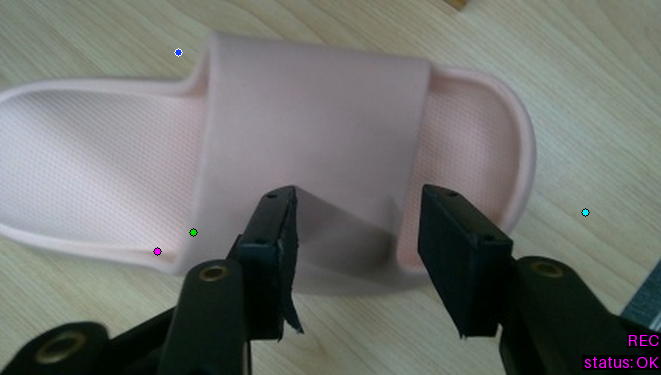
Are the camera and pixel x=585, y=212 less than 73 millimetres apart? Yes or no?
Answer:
no
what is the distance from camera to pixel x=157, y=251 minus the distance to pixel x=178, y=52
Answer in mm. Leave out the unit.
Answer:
-38
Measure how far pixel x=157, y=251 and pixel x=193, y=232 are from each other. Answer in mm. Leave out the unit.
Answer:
52
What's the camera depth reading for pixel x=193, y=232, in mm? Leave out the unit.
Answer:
108
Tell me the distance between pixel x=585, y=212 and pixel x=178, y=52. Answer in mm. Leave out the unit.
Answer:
233
